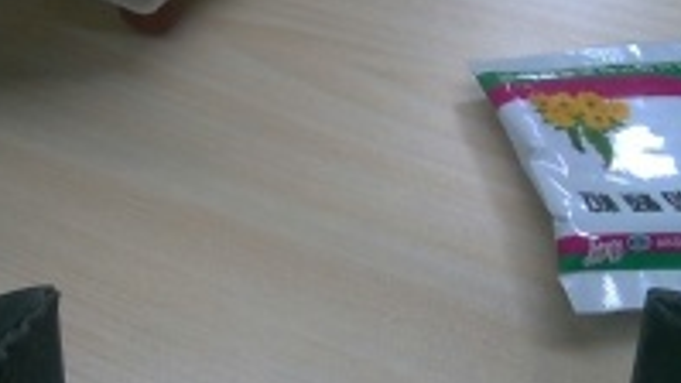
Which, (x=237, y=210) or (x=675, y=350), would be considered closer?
(x=675, y=350)

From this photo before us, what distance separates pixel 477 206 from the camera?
17.1 centimetres

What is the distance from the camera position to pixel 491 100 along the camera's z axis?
0.600 feet

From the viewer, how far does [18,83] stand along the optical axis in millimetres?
199

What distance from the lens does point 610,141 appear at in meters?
0.171

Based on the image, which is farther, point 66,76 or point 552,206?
point 66,76

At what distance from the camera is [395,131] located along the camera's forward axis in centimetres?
18.7

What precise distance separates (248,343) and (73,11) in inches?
5.04

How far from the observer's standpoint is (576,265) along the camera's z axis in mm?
147

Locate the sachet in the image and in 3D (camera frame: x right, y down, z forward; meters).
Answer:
(675, 176), at (0.070, -0.003, 0.163)

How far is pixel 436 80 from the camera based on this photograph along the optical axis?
200 millimetres

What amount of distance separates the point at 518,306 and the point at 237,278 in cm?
5.8

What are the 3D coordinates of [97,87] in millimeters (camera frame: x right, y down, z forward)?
(-65, -28, 198)

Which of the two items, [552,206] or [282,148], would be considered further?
[282,148]

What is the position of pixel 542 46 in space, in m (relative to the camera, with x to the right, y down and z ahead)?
(0.053, -0.038, 0.210)

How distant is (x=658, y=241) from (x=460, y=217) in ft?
0.132

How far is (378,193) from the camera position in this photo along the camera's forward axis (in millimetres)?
173
